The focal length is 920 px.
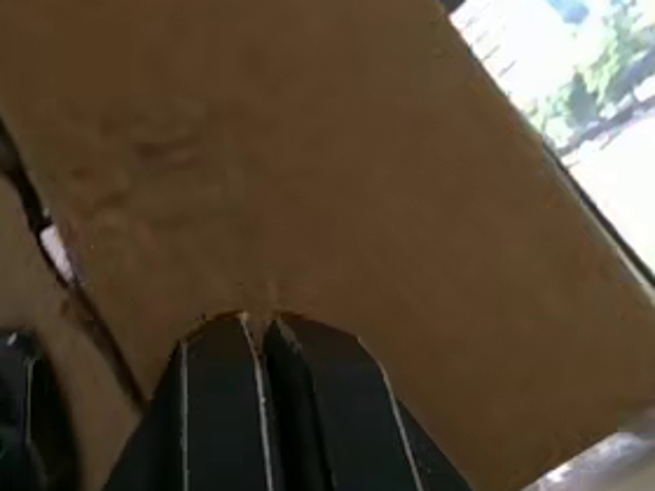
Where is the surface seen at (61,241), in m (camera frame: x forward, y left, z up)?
(0.107, 0.032, 0.000)

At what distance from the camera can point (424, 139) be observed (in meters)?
0.13

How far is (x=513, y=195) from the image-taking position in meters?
0.13

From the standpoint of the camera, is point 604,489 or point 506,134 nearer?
point 506,134

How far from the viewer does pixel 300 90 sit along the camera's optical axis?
0.410 feet

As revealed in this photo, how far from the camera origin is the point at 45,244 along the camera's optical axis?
113mm

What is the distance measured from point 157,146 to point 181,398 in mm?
46

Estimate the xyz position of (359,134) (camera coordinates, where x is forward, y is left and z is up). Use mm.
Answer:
(125, -4, 15)

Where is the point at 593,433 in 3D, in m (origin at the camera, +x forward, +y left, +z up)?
(0.118, -0.033, -0.024)

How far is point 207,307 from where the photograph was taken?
0.11 metres

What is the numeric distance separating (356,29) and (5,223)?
0.185 feet

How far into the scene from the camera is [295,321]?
0.10m

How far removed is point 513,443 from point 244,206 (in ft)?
0.14

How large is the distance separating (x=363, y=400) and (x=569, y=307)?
0.180ft

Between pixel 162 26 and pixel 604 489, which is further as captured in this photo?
pixel 604 489

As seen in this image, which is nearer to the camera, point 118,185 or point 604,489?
point 118,185

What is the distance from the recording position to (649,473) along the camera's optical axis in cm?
51.7

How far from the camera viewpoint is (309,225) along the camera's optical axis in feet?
0.39

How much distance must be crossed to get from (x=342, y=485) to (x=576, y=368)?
60 millimetres

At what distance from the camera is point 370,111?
12.8 cm

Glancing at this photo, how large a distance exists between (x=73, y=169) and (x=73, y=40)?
0.02m
